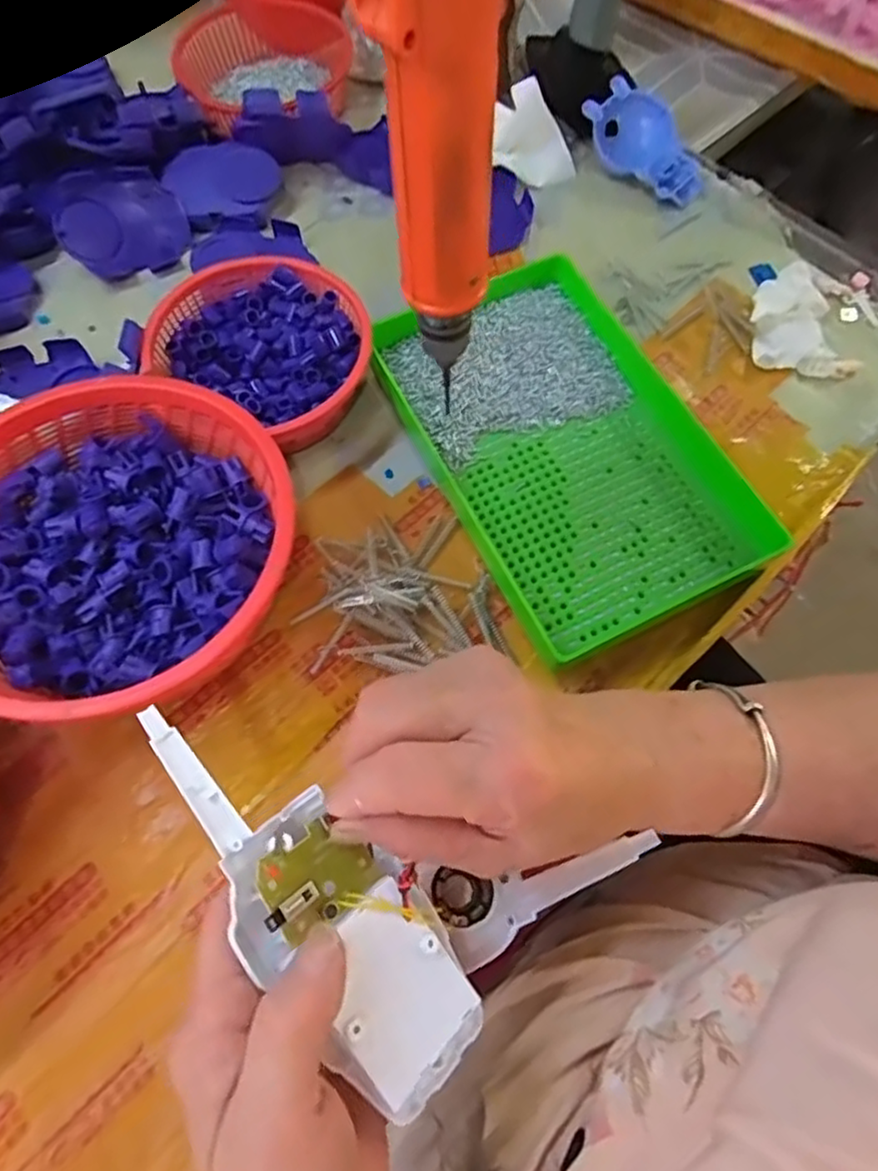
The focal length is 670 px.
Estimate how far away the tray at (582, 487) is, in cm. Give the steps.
Opposite edges: (495, 277), (687, 607)
Physical size ~ 23.1 cm
Size in the image = sqrt((687 - 495)**2 + (607 - 277)**2) = 382 px
Depth = focal length * physical size / size in the image = 670 * 23.1 / 382 = 40.5 cm
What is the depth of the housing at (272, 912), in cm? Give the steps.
Opposite edges: (137, 713), (457, 1065)
Physical size ~ 17.1 cm
Size in the image = sqrt((457 - 137)**2 + (1065 - 713)**2) = 476 px
Depth = focal length * physical size / size in the image = 670 * 17.1 / 476 = 24.1 cm
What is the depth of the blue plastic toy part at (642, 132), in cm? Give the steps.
Opposite edges: (615, 75), (683, 207)
Physical size ~ 11.2 cm
Size in the image = sqrt((683 - 615)**2 + (207 - 75)**2) = 148 px
Depth = focal length * physical size / size in the image = 670 * 11.2 / 148 = 50.7 cm
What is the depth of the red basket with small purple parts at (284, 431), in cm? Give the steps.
Opposite edges: (170, 290), (358, 394)
Physical size ~ 13.5 cm
Size in the image = sqrt((358 - 170)**2 + (394 - 290)**2) = 215 px
Depth = focal length * physical size / size in the image = 670 * 13.5 / 215 = 42.1 cm
